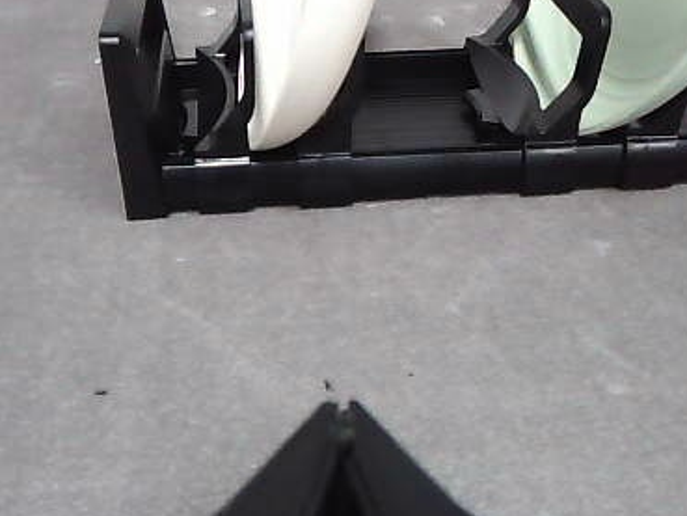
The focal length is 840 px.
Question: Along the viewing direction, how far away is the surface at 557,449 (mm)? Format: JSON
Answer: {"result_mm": 256}

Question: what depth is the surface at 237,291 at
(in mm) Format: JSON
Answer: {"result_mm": 312}

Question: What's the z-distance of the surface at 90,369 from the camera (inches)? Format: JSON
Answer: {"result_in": 11.0}

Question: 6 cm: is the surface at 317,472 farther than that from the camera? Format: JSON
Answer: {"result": true}

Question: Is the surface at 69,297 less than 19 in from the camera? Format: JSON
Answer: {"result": true}

